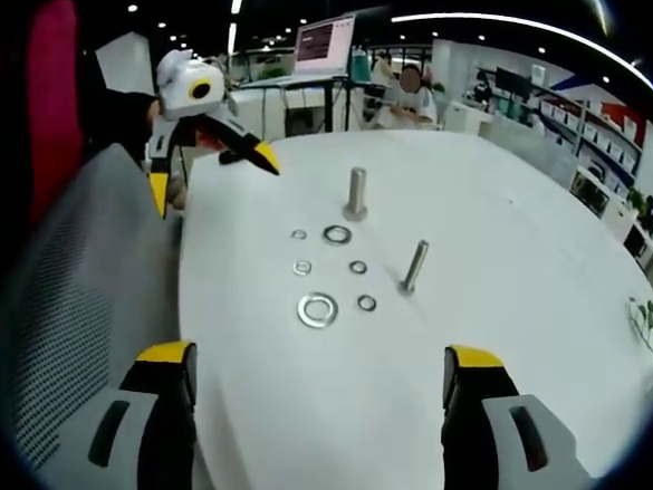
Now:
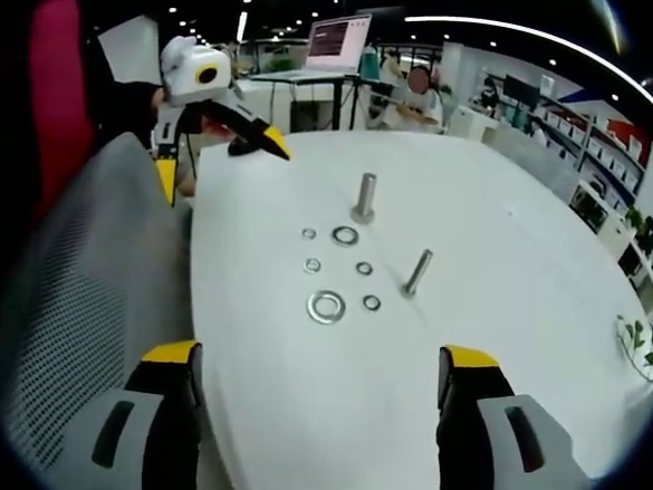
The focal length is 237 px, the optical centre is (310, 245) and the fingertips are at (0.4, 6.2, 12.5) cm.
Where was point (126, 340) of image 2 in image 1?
[120, 346]
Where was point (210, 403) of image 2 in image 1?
[207, 405]
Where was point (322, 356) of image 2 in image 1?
[314, 362]
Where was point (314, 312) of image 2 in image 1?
[305, 315]
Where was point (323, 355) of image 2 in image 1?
[315, 361]
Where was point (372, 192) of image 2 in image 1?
[363, 187]
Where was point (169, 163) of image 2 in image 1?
[161, 176]
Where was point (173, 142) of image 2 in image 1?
[166, 155]
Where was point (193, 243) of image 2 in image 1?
[183, 253]
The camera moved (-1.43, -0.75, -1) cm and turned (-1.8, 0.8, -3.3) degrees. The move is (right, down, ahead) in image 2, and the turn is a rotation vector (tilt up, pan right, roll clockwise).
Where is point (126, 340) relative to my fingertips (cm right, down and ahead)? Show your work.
In image 1: (120, 346)
Lens distortion: too large to triangulate
Estimated depth ≈ 13.7 cm
Right of the camera ≈ -14.9 cm
Down from the camera ≈ 7.8 cm
From the fingertips = (right, down, depth) − fingertips = (-14.9, 7.8, 13.7) − (0.4, 6.2, 12.5) = (-15.3, 1.6, 1.2) cm
Would the fingertips close on that exact spot? no
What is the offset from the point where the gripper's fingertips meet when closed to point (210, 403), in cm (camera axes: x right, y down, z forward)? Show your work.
In image 1: (207, 405)
Lens distortion: too large to triangulate
Estimated depth ≈ 14.7 cm
Right of the camera ≈ -8.0 cm
Down from the camera ≈ 12.8 cm
From the fingertips = (right, down, depth) − fingertips = (-8.0, 12.8, 14.7) − (0.4, 6.2, 12.5) = (-8.4, 6.6, 2.2) cm
Would the fingertips close on that exact spot? no
